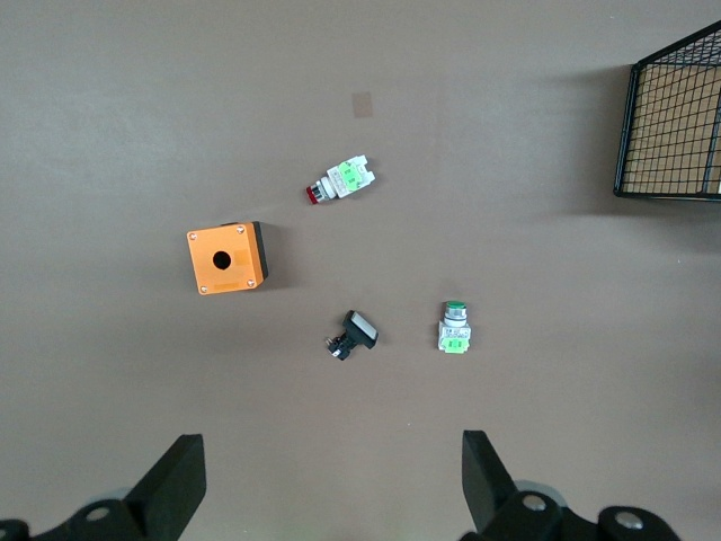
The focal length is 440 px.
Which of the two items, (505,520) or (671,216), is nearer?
(505,520)

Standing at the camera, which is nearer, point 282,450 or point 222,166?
point 222,166

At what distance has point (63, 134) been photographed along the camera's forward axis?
550 millimetres

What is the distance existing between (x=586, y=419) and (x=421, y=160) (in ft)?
1.41

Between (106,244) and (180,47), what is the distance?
26.9 cm

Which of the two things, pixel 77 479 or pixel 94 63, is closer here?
pixel 94 63

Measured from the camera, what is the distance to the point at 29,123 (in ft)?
1.80

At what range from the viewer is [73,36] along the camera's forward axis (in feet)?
1.73

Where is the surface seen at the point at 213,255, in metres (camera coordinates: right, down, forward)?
(-0.178, -0.024, 0.516)

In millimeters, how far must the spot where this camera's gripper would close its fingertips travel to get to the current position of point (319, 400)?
470

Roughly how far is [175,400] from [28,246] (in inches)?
11.23

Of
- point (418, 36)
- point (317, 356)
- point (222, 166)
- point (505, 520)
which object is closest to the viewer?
point (505, 520)

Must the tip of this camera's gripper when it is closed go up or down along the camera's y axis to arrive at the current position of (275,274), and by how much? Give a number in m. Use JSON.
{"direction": "up", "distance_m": 0.064}

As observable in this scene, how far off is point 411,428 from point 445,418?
5.0 cm

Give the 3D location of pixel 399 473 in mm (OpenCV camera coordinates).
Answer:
(52, 292, 639)

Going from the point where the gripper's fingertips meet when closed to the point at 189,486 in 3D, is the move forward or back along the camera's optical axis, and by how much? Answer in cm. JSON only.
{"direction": "back", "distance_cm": 2.7}

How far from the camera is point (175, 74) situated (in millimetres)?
533

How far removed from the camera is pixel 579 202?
556 mm

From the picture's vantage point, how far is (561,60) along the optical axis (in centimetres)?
52.3

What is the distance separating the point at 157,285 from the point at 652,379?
693mm

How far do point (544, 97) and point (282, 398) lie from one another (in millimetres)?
524

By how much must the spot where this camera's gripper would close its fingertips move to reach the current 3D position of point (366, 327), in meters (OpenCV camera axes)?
(0.014, 0.006, 0.411)

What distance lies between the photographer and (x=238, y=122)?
0.54m

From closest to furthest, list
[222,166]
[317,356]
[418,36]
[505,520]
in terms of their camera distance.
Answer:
[505,520], [418,36], [222,166], [317,356]

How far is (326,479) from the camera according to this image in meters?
0.64

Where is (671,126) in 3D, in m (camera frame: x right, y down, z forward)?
(0.367, -0.177, 0.516)

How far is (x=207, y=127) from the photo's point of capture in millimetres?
545
